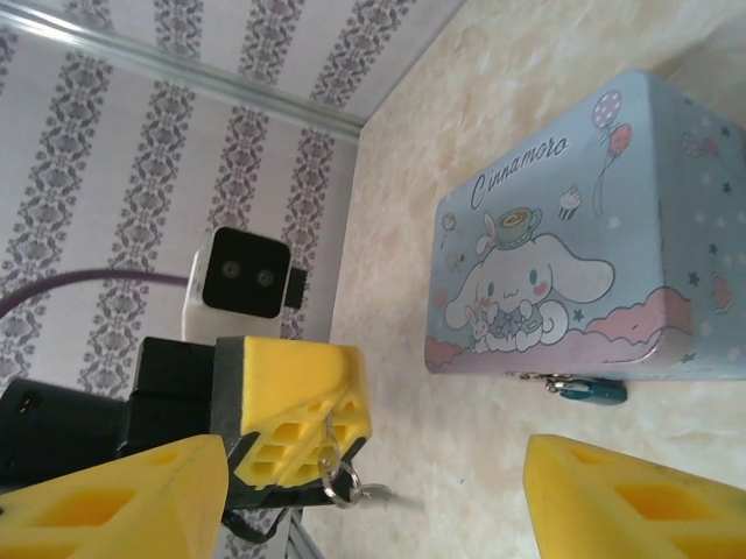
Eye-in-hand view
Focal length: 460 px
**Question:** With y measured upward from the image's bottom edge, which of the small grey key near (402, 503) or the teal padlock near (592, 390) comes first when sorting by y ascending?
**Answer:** the small grey key

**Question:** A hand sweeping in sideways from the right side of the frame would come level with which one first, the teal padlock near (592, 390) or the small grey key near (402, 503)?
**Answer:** the teal padlock

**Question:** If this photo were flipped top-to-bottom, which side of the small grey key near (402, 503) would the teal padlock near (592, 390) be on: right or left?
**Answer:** right

